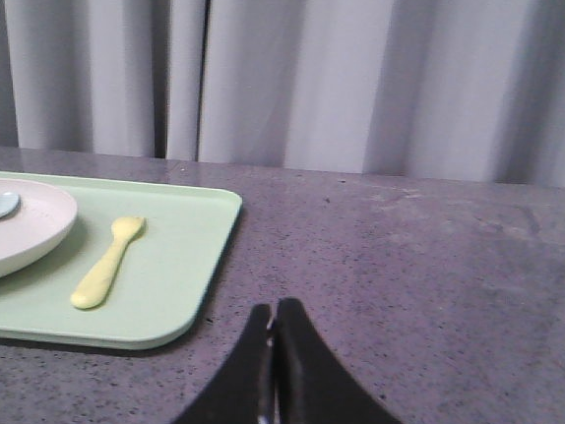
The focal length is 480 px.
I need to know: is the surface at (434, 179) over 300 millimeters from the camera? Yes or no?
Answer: Yes
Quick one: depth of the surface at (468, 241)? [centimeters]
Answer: Its depth is about 47.7 centimeters.
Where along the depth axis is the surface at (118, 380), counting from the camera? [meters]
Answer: 0.279 meters from the camera.
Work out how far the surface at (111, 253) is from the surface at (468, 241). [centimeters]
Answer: roughly 33.1 centimeters
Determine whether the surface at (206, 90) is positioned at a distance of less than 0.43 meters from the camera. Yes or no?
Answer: No
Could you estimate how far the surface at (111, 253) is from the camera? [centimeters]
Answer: Approximately 40.3 centimeters.
